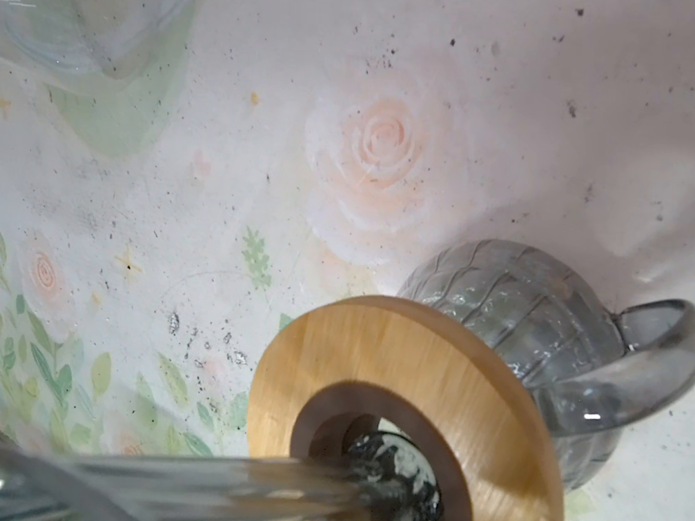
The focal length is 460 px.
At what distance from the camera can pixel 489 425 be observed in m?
0.098

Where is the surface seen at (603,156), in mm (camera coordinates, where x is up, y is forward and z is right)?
(37, 173, 99)

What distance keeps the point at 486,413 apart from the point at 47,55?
0.428 meters

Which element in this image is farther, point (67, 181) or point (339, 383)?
point (67, 181)

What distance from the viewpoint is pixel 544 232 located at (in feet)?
0.624

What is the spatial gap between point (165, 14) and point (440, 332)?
28.7cm

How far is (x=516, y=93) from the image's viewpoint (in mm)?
192

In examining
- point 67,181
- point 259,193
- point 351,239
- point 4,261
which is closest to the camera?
point 351,239

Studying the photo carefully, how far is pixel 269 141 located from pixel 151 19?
0.369ft

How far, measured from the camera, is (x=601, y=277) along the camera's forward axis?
177mm

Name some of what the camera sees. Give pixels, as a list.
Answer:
- carafe (519, 308)

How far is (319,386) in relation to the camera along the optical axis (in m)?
0.129

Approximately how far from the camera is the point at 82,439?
1.630ft

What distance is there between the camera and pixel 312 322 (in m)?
0.128

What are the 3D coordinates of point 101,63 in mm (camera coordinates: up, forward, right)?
(121, 365, -162)

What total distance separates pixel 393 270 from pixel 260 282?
0.325 feet

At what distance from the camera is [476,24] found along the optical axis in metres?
0.200

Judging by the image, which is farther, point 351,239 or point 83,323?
point 83,323
